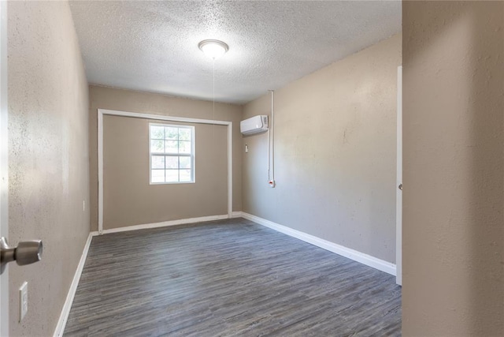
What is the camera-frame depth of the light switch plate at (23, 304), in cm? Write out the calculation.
Edges: (23, 282), (23, 319)
Actual size across the view ≈ 13.9 cm
Size in pixels = 319 − 282 = 37 px
Focal length ≈ 250 px
Depth = focal length × actual size ÷ size in pixels = 250 × 13.9 ÷ 37 = 93.9 cm
